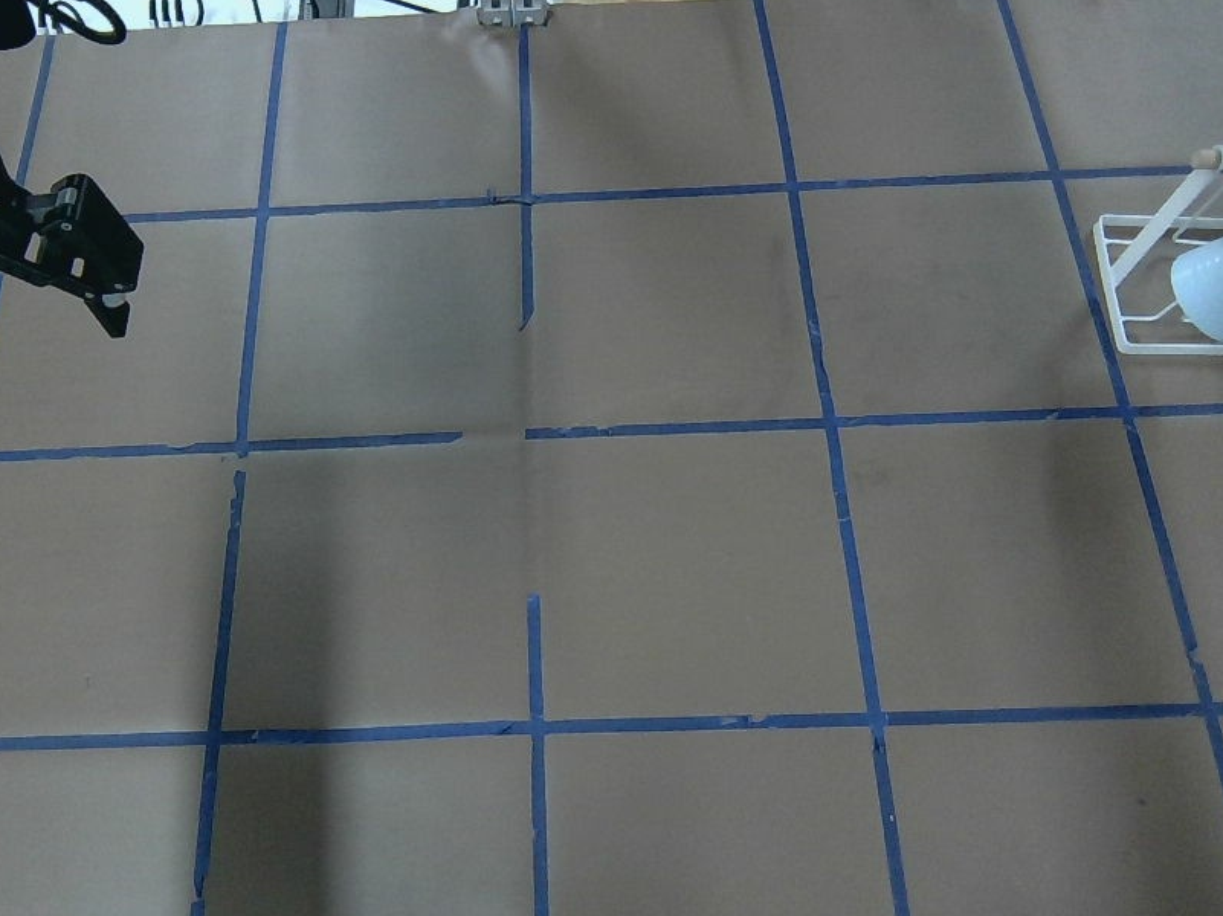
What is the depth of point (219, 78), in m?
1.062
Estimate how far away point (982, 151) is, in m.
0.978
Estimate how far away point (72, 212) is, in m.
0.484
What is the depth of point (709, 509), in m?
0.845
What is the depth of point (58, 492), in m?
0.887
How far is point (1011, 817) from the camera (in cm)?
74.4
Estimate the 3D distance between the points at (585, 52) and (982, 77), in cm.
37.5
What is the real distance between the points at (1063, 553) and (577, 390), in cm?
39.8
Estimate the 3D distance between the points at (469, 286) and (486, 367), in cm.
8.2
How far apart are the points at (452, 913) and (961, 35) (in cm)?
91.6
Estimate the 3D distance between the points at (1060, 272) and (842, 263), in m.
0.182
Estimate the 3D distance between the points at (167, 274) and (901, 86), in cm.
70.8
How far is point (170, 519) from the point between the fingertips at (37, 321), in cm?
31.8
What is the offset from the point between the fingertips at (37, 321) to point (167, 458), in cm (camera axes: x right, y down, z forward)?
-3.0, 7.7, 31.5
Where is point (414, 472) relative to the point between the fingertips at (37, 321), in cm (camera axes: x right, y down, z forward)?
18.0, 8.8, 29.2
